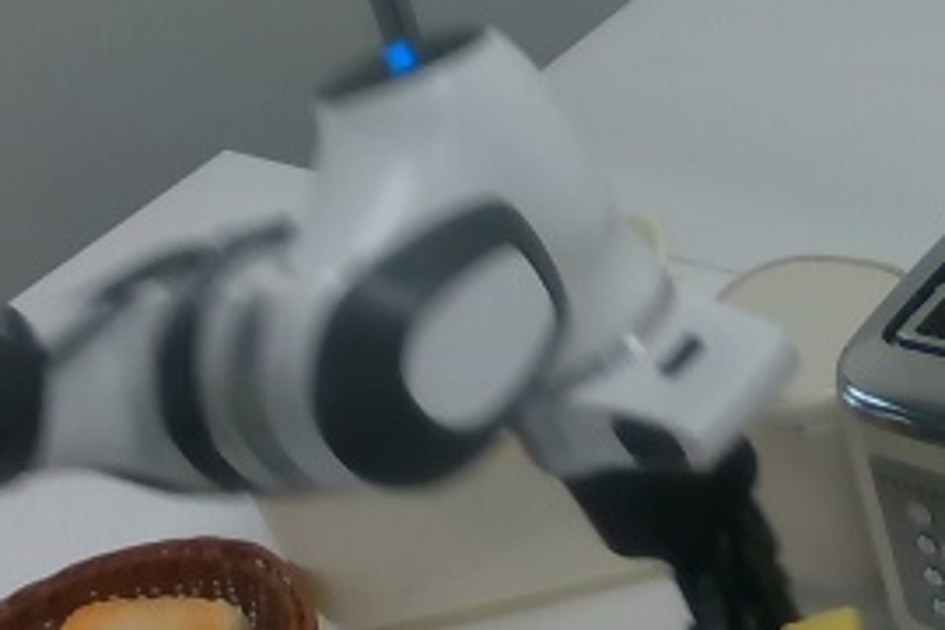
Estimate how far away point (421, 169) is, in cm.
75.4
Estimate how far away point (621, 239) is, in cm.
82.2
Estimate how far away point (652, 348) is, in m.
0.816
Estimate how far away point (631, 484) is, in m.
0.843
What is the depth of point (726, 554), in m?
0.873
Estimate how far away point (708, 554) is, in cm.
86.2
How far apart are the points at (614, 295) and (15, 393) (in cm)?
21.8
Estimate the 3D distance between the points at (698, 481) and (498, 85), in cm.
18.4
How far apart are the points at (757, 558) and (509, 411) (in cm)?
17.1
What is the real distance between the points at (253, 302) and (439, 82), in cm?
10.1
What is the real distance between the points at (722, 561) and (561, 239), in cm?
16.2
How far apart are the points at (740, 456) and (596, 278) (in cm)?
11.0
